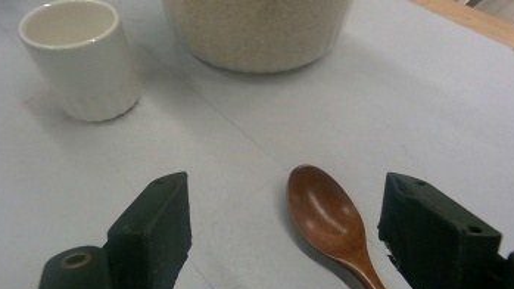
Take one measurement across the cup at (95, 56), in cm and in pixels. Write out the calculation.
True size: about 5.9 cm
Opposite edges: (42, 73), (128, 46)
Size in pixels = sqrt((128 - 42)^2 + (73 - 46)^2) = 90 px
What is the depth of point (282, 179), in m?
0.23
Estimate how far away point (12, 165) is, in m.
0.23
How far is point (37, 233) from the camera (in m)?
0.20
